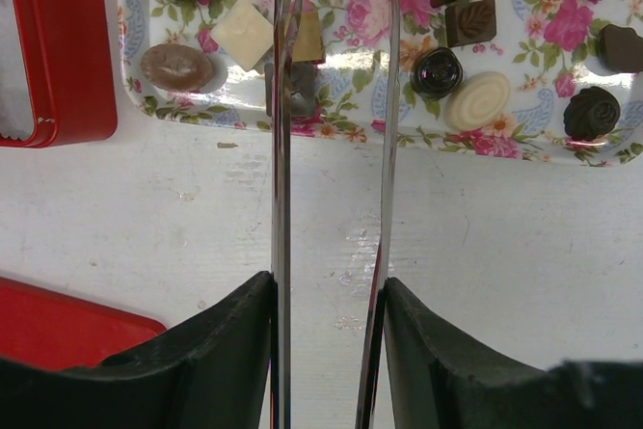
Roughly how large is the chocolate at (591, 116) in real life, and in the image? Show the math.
Actual span ≈ 2.7 cm
Edge pixels: (580, 91), (600, 135)
Span in pixels = √((600 − 580)² + (135 − 91)²) = 48 px
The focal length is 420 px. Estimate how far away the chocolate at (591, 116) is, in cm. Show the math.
Distance = focal length × actual span / span in pixels = 420 × 2.7 / 48 = 23.6 cm
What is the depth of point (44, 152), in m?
0.258
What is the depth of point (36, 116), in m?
0.187
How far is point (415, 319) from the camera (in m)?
0.099
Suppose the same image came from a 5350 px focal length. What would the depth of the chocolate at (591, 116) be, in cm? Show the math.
Distance = focal length × actual span / span in pixels = 5350 × 2.7 / 48 = 300.9 cm
